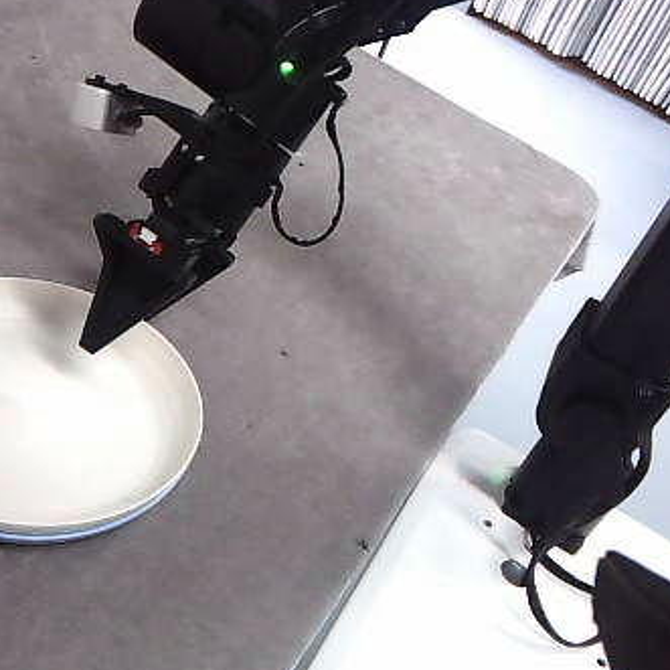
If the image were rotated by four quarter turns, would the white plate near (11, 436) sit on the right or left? left
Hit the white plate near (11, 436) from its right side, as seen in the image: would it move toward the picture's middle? no
